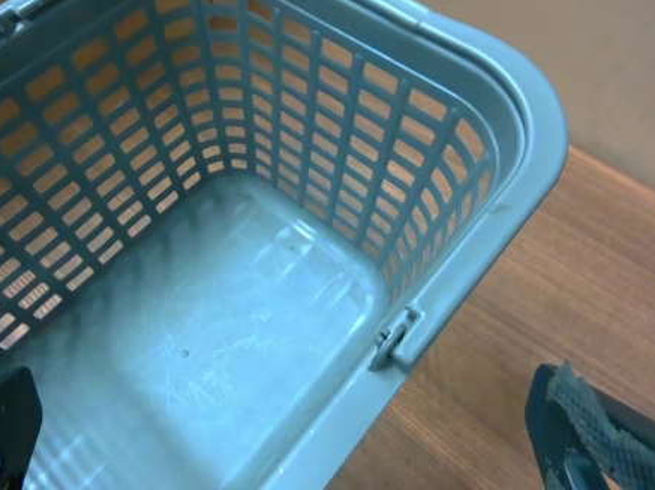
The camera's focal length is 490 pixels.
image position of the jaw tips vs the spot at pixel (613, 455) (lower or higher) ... higher
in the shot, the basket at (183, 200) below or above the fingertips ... above
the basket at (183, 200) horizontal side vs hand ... left
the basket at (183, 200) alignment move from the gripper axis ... left by 0.11 metres / down by 0.13 metres
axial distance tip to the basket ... 0.39 metres
